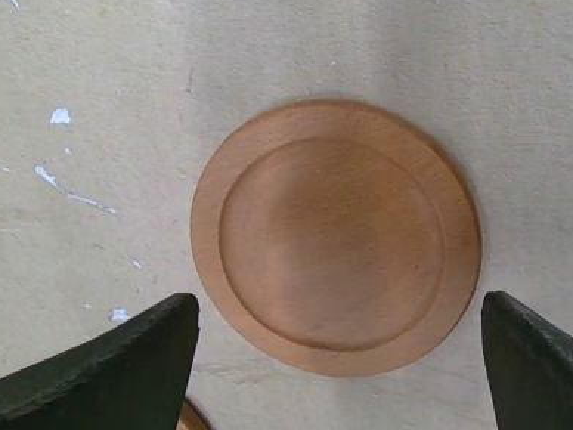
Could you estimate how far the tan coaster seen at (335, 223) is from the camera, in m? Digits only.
0.173
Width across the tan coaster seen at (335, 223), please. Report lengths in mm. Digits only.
88
